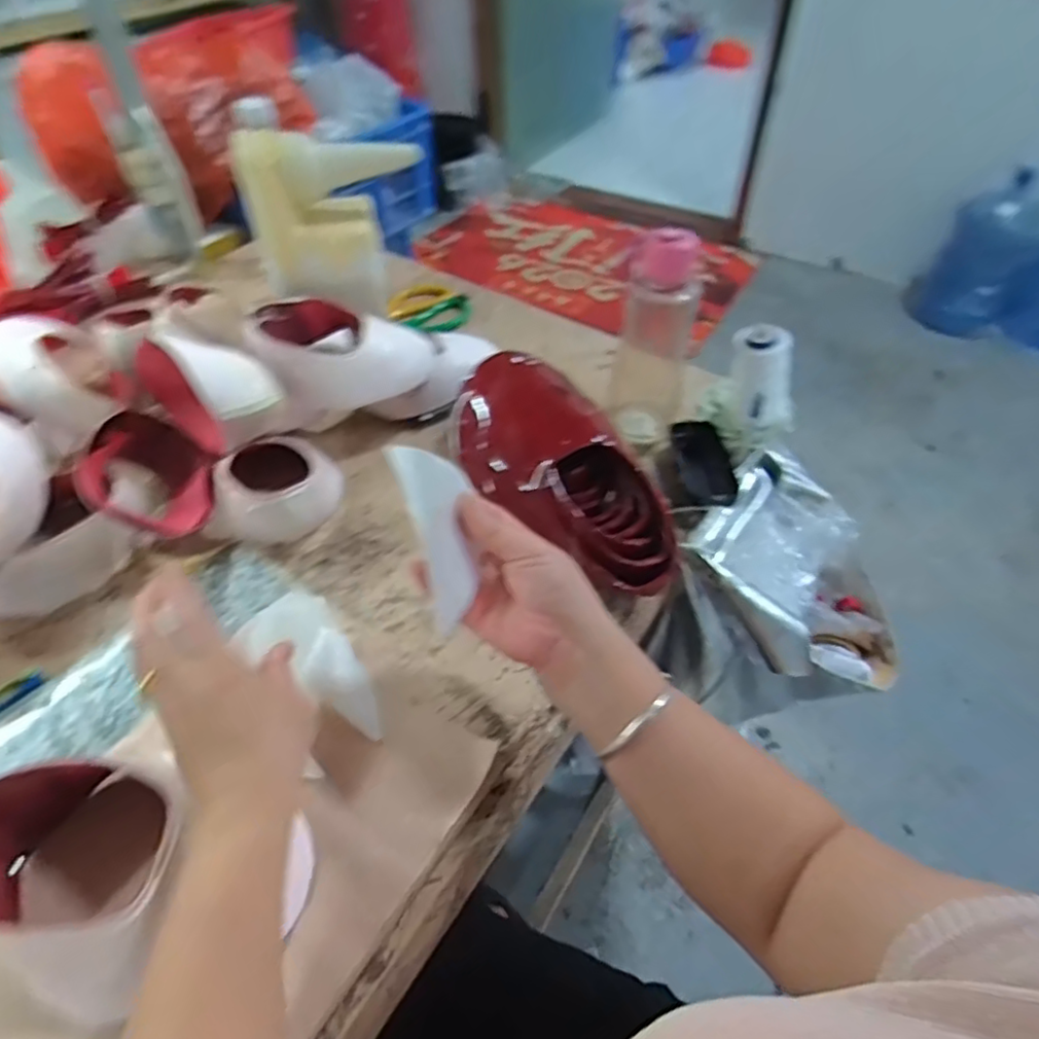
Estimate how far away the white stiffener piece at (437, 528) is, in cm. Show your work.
Opposite edges: (393, 445), (450, 635)
Physical size: about 12.4 cm
Size in the image = sqrt((450 - 393)^2 + (635 - 445)^2) = 198 px
Focal length: about 670 px
Distance from the camera = focal length * physical size / size in the image = 670 * 12.4 / 198 = 42.0 cm
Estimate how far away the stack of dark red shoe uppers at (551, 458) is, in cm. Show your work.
Opposite edges: (460, 391), (678, 563)
Physical size: about 24.7 cm
Size in the image = sqrt((678 - 460)^2 + (563 - 391)^2) = 278 px
Distance from the camera = focal length * physical size / size in the image = 670 * 24.7 / 278 = 59.5 cm
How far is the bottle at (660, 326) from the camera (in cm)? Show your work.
Opposite edges: (674, 228), (640, 450)
Physical size: about 22.0 cm
Size in the image = sqrt((674 - 640)^2 + (450 - 228)^2) = 225 px
Distance from the camera = focal length * physical size / size in the image = 670 * 22.0 / 225 = 65.5 cm
